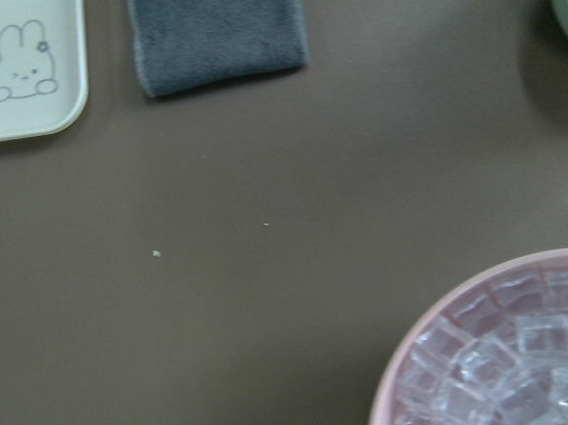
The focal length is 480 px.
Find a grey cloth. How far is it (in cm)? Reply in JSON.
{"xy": [192, 44], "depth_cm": 34.4}
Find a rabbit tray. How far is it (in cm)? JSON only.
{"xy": [13, 73], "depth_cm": 38.1}
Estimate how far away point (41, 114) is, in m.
0.372
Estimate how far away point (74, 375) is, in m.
0.352
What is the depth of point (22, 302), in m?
0.364
